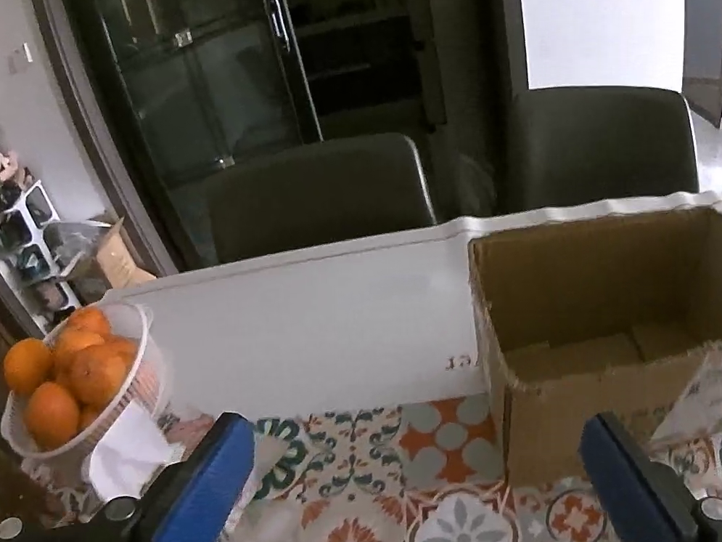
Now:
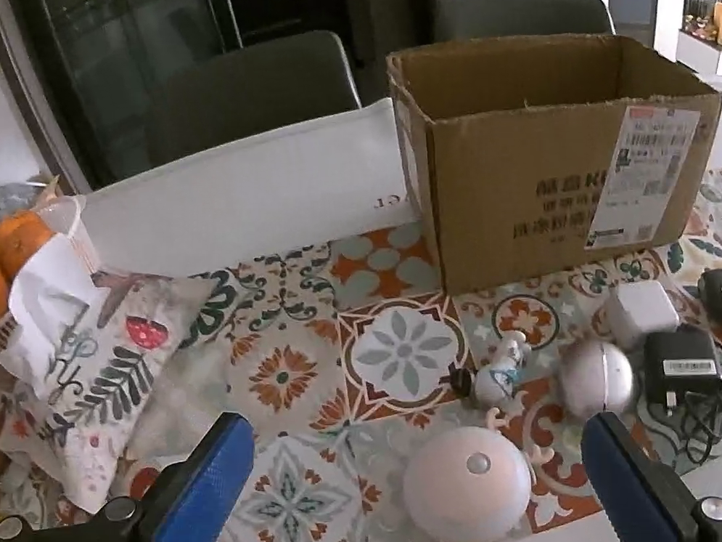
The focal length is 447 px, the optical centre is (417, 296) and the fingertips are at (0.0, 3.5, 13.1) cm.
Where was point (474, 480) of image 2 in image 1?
out of view
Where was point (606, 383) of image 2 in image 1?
out of view
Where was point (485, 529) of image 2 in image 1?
out of view
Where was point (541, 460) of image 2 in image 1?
out of view
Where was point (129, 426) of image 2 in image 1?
out of view
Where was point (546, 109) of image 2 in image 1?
[625, 370]
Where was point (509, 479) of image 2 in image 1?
out of view
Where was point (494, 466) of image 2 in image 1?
out of view
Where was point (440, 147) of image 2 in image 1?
[519, 411]
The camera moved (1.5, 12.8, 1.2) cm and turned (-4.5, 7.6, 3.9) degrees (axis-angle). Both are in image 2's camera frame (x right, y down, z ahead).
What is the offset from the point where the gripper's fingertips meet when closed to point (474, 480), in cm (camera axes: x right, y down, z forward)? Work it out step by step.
In image 1: out of view, so can't triangulate
Estimated depth ≈ 22.2 cm
Right of the camera ≈ 3.0 cm
Down from the camera ≈ 9.7 cm
From the fingertips = (right, down, depth) - fingertips = (3.0, 9.7, 22.2) - (0.0, 3.5, 13.1) = (3.0, 6.2, 9.1) cm
Would the fingertips close on that exact spot? no
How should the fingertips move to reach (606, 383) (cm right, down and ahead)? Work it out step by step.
In image 1: out of view, so can't triangulate
Estimated depth ≈ 25.4 cm
Right of the camera ≈ 11.6 cm
Down from the camera ≈ 5.4 cm
From the fingertips = (right, down, depth) - fingertips = (11.6, 5.4, 25.4) - (0.0, 3.5, 13.1) = (11.6, 1.9, 12.3) cm
Would the fingertips close on that exact spot? no
